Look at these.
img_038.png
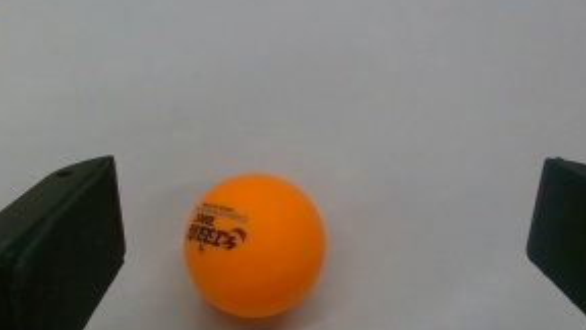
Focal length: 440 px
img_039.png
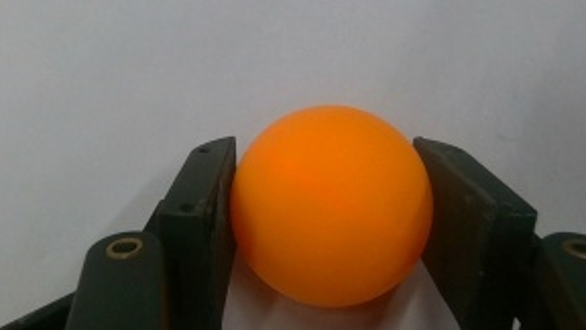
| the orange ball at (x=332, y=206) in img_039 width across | 1.3 inches |
